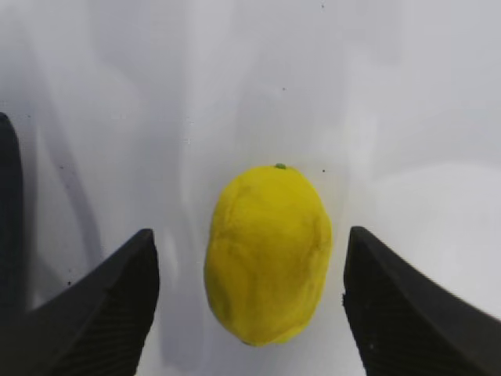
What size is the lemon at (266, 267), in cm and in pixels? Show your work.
Real size ≈ 6.7 cm
Endpoints: (256, 346), (281, 163)
Size in pixels = sqrt((281 - 256)^2 + (346 - 163)^2) = 185 px
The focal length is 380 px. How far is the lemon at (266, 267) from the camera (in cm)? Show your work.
Depth = focal length * real size / size in pixels = 380 * 6.7 / 185 = 13.8 cm
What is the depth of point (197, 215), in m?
0.183
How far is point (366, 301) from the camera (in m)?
0.100
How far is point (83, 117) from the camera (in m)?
0.199
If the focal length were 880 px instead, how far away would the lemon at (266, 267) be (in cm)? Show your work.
Depth = focal length * real size / size in pixels = 880 * 6.7 / 185 = 31.9 cm
